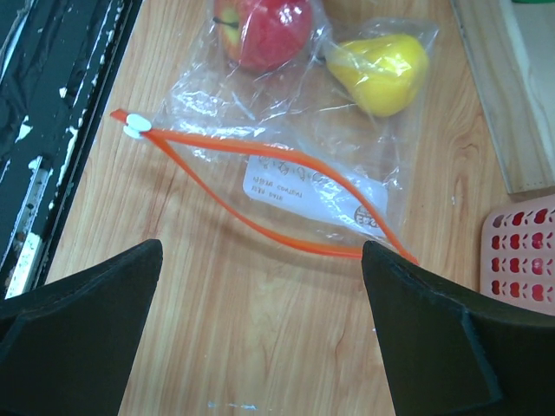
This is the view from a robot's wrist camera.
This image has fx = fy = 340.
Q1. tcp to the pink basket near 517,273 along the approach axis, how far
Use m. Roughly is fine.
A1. 0.07 m ahead.

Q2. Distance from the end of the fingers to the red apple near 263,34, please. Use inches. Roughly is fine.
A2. roughly 7 in

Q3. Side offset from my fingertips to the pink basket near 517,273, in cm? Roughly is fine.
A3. 23 cm right to line up with the pink basket near 517,273.

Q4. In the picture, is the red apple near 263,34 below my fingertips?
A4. No.

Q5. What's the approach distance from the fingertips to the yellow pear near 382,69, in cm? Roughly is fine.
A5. 19 cm in the pointing direction.

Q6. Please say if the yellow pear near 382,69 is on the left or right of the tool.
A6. Right!

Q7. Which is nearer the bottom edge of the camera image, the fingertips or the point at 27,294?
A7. The point at 27,294 is nearer the bottom of the camera image than the fingertips.

